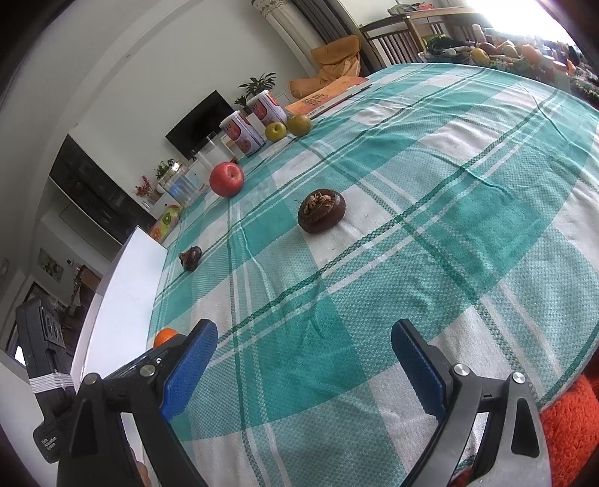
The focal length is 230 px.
The distance from the camera to pixel column 179, row 104 minus the distance to pixel column 244, row 299 comes out to 1.9 m.
The distance from the camera to pixel column 128, row 189 minus the distance to pixel column 265, row 393 comes out to 2.3 m.
The distance from the camera to pixel column 140, row 184 minus the distance to pixel column 234, row 79 comes out to 0.4 m.
The estimated distance from pixel column 410, row 89 to pixel column 265, row 393 is 0.5 m.
